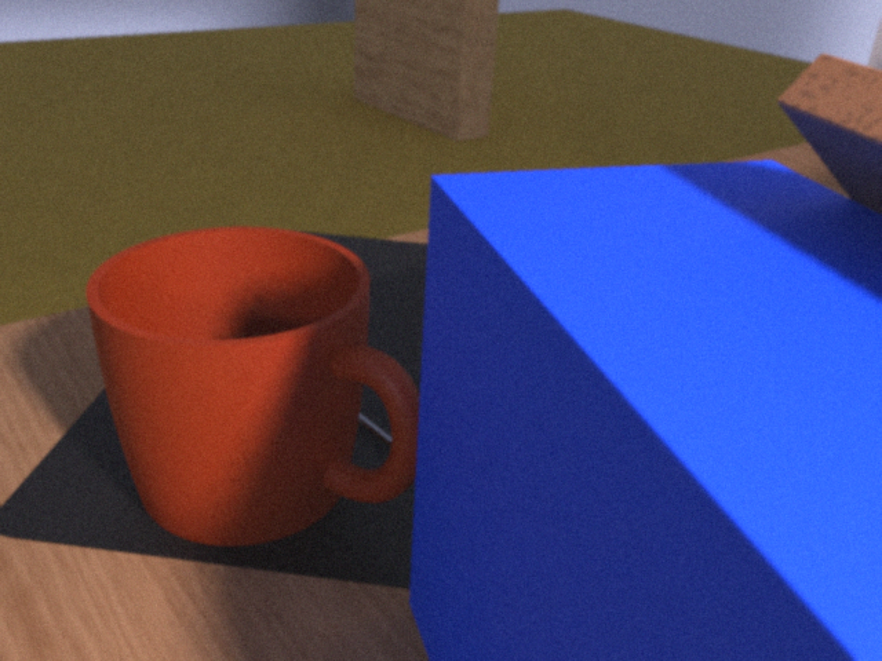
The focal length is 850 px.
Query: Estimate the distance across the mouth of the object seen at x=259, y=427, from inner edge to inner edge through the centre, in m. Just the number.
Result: 0.074
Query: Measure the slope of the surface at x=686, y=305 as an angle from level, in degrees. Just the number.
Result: 0
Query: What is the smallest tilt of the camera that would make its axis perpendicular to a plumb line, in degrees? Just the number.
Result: 29
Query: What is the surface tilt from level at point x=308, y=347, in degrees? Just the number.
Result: 89
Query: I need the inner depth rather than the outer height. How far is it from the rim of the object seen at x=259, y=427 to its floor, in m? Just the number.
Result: 0.066
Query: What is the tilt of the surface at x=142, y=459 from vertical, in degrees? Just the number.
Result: 7
